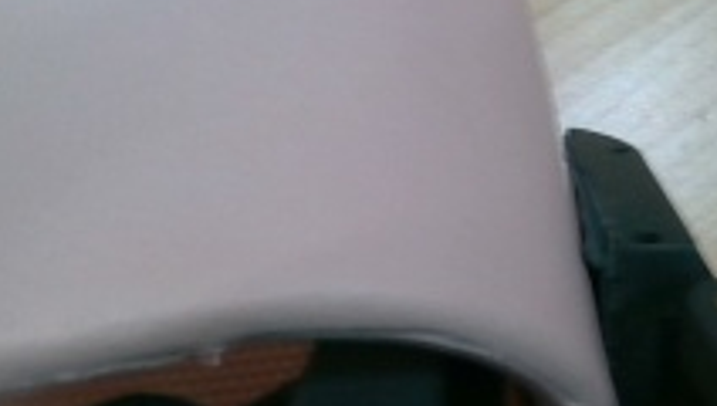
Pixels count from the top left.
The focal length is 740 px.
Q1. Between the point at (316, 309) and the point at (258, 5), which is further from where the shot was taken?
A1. The point at (258, 5)

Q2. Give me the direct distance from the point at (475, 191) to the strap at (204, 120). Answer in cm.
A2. Approx. 2.8 cm

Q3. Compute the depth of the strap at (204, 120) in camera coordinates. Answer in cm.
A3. Approx. 7.7 cm

